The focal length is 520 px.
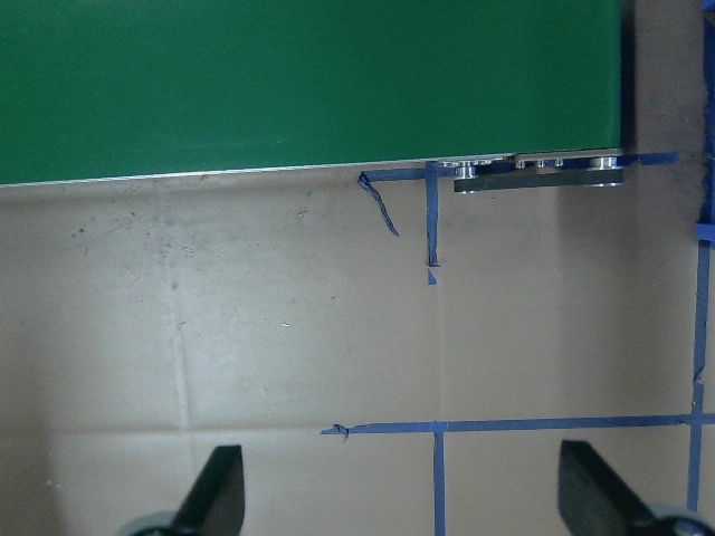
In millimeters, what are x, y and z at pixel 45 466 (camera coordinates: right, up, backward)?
(-319, -201, -524)

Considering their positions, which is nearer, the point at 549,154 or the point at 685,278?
the point at 549,154

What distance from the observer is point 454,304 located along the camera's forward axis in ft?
1.571

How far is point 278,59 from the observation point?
0.391 metres

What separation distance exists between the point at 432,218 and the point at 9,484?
1.662ft

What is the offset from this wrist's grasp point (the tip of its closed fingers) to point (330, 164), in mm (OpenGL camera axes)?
(-35, 137, -240)

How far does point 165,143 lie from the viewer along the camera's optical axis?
404 mm

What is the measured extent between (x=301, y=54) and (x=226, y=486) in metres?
0.338

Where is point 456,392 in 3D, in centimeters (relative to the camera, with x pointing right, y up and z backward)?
(9.1, -11.7, -48.9)

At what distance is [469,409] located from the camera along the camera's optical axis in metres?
0.491

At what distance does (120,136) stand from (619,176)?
38.3 centimetres

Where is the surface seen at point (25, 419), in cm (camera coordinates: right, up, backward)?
(-33.6, -15.2, -51.9)

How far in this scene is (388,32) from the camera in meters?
0.384

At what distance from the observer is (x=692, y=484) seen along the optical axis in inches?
19.17

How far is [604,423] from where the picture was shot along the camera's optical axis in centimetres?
48.5

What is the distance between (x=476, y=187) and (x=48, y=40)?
0.352m

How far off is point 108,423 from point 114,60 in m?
0.340

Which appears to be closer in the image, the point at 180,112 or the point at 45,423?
the point at 180,112

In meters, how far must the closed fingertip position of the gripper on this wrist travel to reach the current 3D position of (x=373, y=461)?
0.367

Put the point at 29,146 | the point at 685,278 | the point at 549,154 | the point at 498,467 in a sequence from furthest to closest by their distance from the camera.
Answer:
the point at 498,467, the point at 685,278, the point at 29,146, the point at 549,154

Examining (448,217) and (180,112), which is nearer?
(180,112)

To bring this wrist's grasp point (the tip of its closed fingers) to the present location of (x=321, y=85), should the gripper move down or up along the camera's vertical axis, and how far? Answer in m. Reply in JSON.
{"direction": "up", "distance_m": 0.195}

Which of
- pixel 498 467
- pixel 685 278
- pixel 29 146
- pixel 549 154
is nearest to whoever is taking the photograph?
pixel 549 154

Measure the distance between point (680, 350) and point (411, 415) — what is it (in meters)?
0.253

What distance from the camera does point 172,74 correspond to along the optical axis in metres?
0.396

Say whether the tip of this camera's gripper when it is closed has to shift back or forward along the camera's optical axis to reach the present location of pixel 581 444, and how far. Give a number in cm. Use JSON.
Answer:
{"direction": "back", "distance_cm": 2.1}

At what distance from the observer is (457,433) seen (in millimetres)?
495
